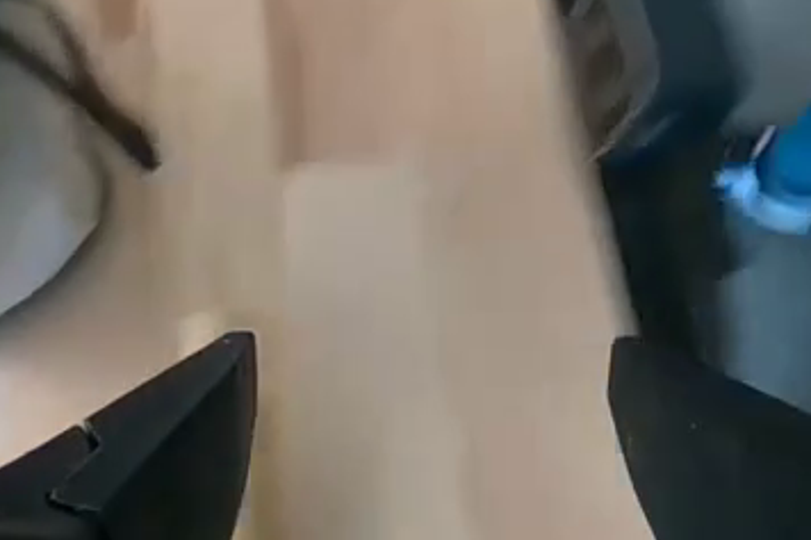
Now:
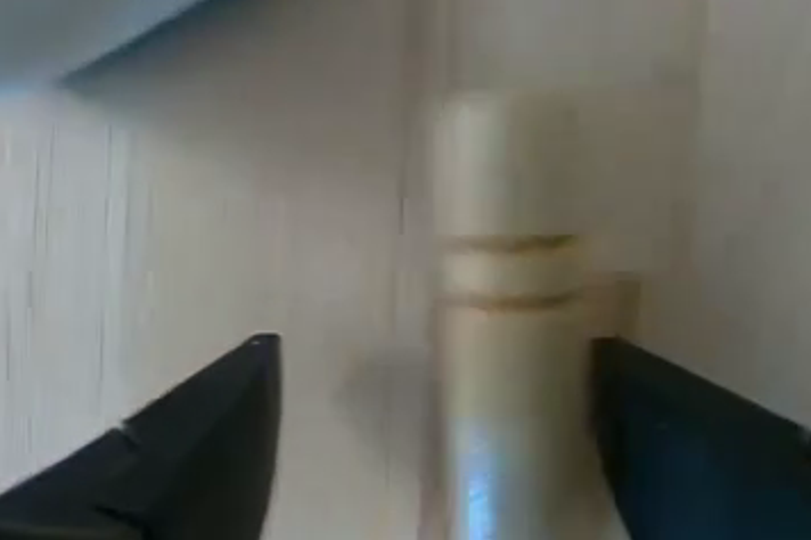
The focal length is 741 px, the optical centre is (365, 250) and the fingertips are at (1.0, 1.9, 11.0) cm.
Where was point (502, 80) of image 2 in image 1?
[206, 313]
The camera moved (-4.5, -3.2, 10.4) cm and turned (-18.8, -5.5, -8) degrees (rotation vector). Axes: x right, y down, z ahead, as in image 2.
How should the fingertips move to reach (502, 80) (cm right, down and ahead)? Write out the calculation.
Match in image 1: (206, 313)
Lens distortion: small
Without the rotation = (206, 313) rotated by (18.8, 5.5, 8) degrees = (286, 49)
Disparity in x = 286 - 502 = -216 px
Pixels from centre = 286 - 365 = -79 px
Depth = (focal length * move right - pixels from centre * move ahead) / disparity = (741 * (-4.5) - (-79) * 10.4) / (-216) = (-3334.5 - (-821.6)) / (-216) = -2512.9 / (-216) = 11.6 cm
Right of the camera = (x - centre x) * depth / focal length = (502 - 365) * 11.6 / 741 = 2.1 cm
Down from the camera = (y - centre y) * depth / focal length = (80 - 250) * 11.6 / 741 = -2.7 cm
From the fingertips = (right, down, depth) - fingertips = (2.1, -2.7, 11.6) - (1.0, 1.9, 11.0) = (1.1, -4.6, 0.6) cm
Between the fingers? no
